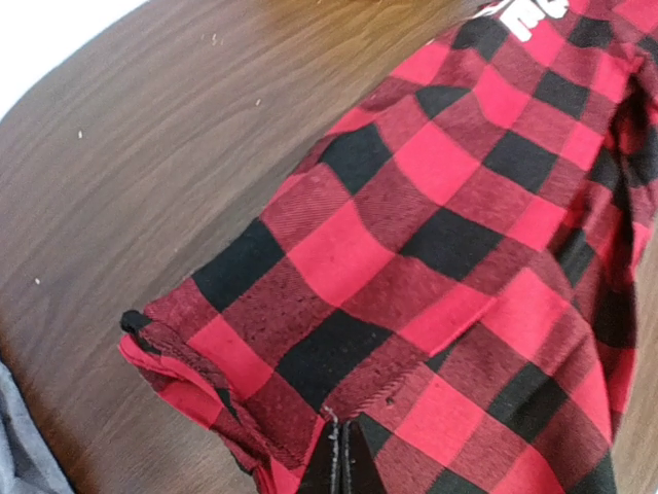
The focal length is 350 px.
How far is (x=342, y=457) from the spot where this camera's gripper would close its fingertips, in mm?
22

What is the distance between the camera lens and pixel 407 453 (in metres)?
0.17

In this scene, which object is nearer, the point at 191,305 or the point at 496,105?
the point at 191,305

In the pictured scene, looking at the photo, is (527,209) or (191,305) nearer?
(191,305)

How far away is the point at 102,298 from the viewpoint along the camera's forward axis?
18.4 cm

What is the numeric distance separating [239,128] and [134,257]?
0.371ft

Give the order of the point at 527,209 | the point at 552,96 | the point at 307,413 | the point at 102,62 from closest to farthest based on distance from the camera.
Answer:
1. the point at 307,413
2. the point at 527,209
3. the point at 552,96
4. the point at 102,62

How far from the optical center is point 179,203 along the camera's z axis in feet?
0.68

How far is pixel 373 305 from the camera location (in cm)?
16.2

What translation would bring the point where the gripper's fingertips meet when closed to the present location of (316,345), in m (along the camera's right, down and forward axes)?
(-0.011, -0.013, 0.063)

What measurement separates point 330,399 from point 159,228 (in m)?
0.15

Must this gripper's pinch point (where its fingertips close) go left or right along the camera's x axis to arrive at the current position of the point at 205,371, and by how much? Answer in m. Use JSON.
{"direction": "left", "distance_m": 0.060}

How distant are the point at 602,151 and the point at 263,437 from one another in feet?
0.94

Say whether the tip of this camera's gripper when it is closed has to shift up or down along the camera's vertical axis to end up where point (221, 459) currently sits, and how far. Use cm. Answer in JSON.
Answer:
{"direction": "down", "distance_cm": 5.7}

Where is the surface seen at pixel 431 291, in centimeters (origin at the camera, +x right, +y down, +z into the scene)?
(4.5, 1.6, 16.2)

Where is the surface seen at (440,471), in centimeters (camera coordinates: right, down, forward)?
(5.7, 11.8, 16.1)

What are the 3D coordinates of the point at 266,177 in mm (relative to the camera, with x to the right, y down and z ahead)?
(-45, -51, 214)

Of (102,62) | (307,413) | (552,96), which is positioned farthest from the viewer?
(102,62)

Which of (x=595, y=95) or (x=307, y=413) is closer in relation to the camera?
(x=307, y=413)

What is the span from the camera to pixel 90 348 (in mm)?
174

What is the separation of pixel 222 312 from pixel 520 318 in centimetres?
15.7

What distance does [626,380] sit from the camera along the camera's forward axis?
6.09 inches

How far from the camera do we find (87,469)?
0.15m

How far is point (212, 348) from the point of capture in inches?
5.78

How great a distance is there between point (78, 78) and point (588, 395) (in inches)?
18.51

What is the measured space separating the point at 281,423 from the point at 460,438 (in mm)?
100

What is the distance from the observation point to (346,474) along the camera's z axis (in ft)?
0.22
